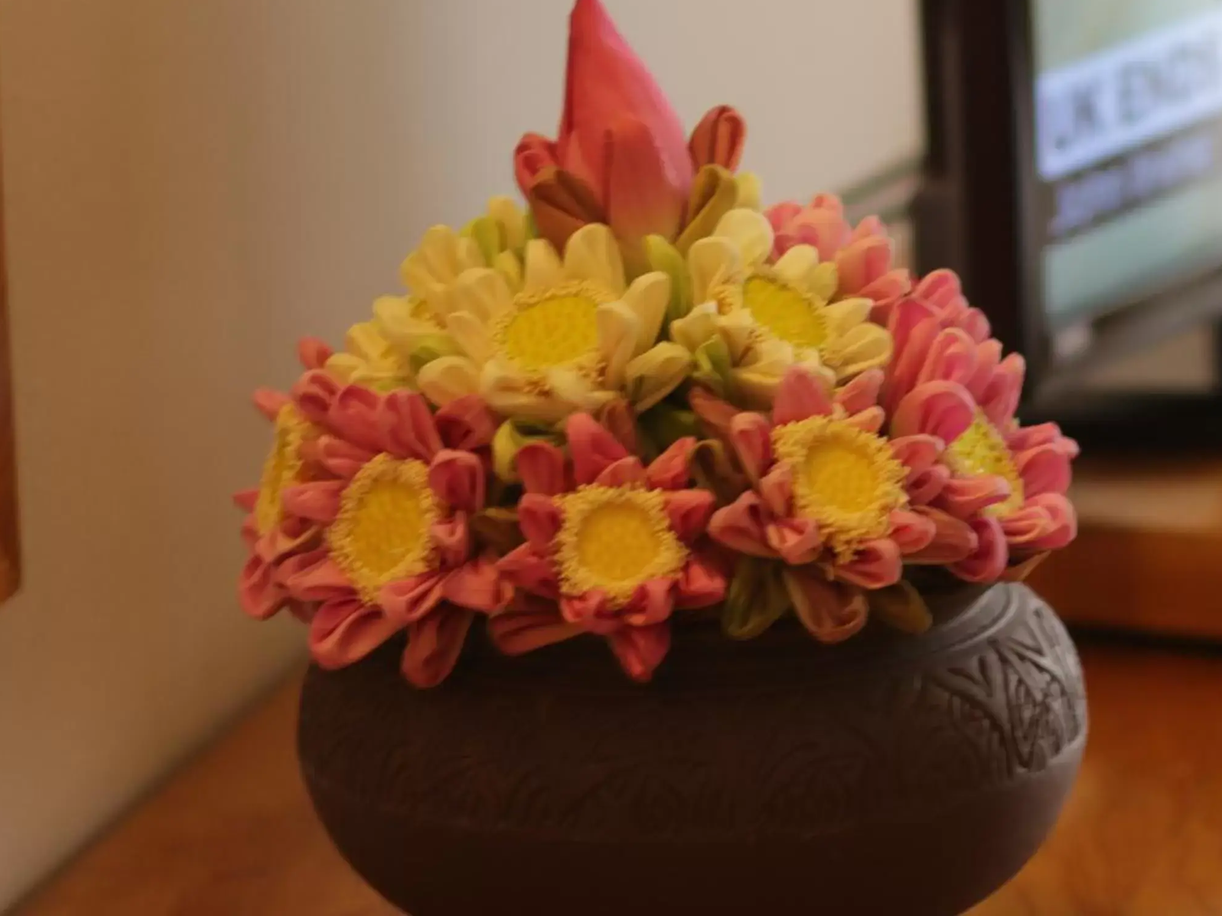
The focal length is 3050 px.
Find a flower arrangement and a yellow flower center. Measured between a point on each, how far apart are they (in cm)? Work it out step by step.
Flower arrangement: at (647, 414), depth ≈ 78.8 cm
Yellow flower center: at (385, 524), depth ≈ 77.7 cm
Offset in the image plane ≈ 7.2 cm
Depth offset = 78.8 − 77.7 = 1.1 cm
Straight-line distance = √(offset in the image plane² + depth offset²) = √(7.2² + 1.1²) = 7.3 cm
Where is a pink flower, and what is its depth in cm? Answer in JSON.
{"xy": [392, 526], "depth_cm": 77.7}
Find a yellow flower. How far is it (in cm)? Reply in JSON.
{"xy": [548, 328], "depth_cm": 78.1}
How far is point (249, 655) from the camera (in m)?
1.091
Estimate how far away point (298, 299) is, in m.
1.088
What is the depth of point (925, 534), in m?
0.759
